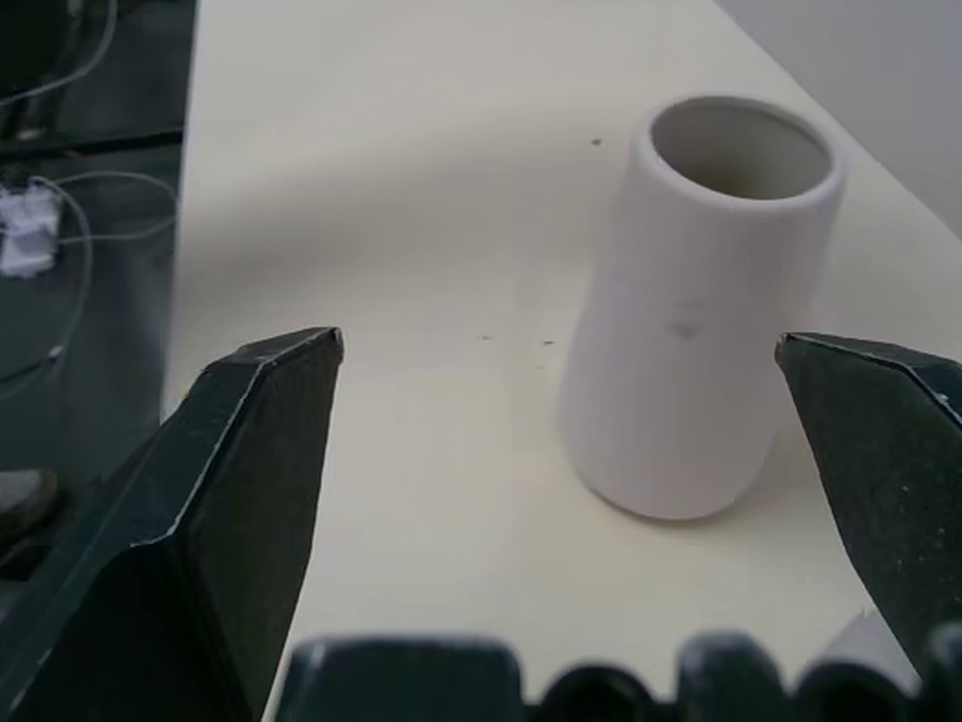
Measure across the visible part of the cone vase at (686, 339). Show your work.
True size ~ 14.9 cm
Edge pixels: (638, 516), (752, 99)
Size in the image = sqrt((752 - 638)**2 + (516 - 99)**2) = 432 px
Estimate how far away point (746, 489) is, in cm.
26.8
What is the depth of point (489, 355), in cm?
31.9
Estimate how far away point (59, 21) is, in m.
0.244
